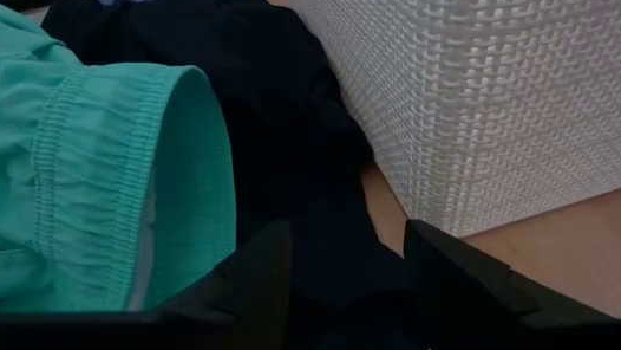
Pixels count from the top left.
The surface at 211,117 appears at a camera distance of 20 centimeters.
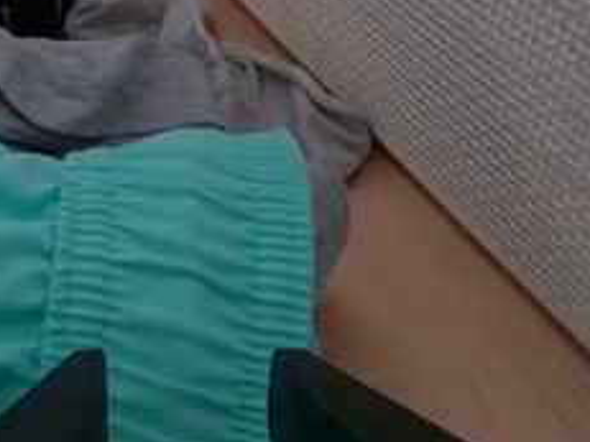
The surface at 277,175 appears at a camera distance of 17 centimeters.
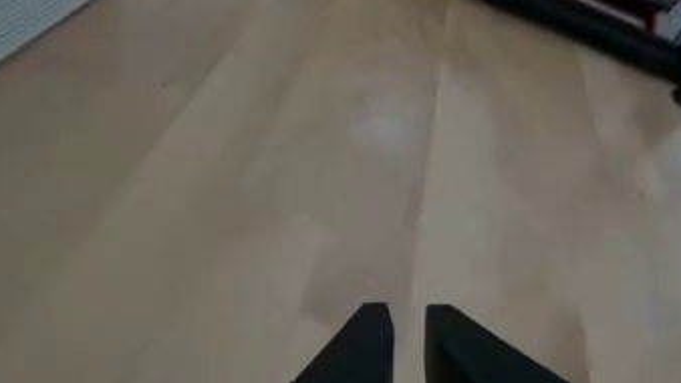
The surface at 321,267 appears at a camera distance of 27 centimeters.
